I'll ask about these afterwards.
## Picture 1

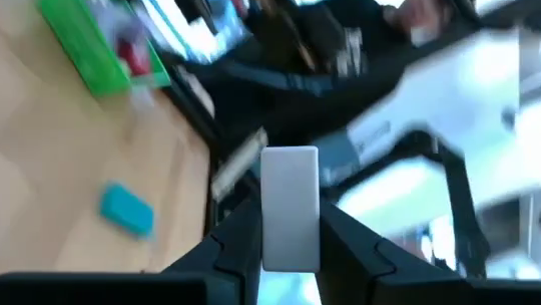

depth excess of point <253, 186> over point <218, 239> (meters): 0.635
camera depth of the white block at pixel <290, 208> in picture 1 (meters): 0.090
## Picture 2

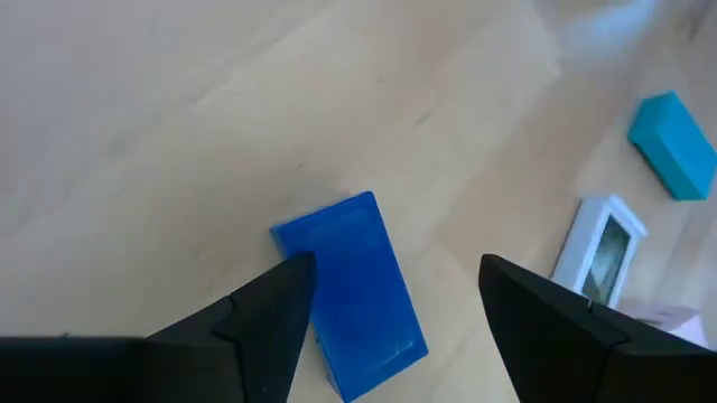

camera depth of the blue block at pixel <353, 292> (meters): 0.120
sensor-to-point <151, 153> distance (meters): 0.111
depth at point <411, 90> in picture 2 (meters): 0.153
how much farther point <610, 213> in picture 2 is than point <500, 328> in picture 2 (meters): 0.091
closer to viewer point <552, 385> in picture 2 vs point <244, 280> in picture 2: point <552, 385> in picture 2
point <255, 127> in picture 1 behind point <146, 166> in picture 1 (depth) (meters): 0.207
